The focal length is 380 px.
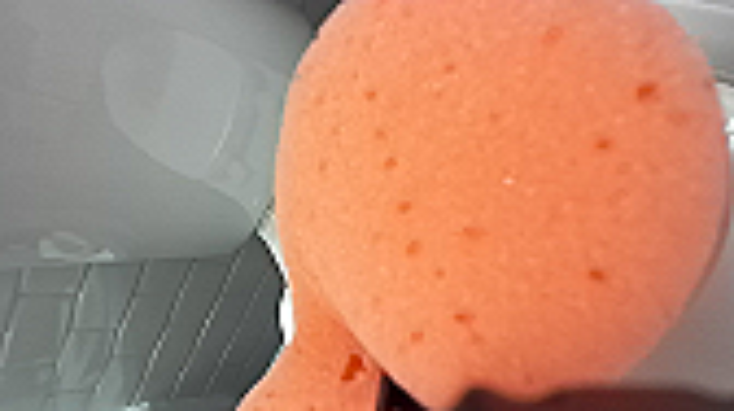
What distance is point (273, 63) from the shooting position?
40.5 cm

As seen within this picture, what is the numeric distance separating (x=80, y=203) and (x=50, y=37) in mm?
147

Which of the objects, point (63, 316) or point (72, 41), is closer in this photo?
point (72, 41)

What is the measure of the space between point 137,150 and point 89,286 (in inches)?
14.71

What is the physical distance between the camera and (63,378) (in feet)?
2.225

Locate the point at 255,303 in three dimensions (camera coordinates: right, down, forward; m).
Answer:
(-0.227, 0.213, 0.856)

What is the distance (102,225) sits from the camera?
1.279 ft

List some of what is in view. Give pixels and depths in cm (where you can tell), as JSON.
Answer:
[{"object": "white ceramic", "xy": [133, 133], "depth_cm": 35.6}, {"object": "sponge", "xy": [504, 198]}]

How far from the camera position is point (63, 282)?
58.0 cm

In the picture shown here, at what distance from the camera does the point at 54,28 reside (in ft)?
0.977

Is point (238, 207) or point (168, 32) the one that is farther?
point (238, 207)

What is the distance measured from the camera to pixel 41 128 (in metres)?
0.317

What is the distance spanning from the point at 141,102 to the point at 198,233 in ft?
0.554

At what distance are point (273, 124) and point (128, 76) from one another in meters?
0.141

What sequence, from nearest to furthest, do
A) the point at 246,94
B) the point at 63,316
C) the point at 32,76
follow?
the point at 32,76 < the point at 246,94 < the point at 63,316

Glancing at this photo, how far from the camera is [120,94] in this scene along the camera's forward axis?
339 millimetres

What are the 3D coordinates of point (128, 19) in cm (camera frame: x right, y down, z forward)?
(-19.4, -16.1, 32.3)

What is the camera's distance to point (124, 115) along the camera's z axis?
34.7cm
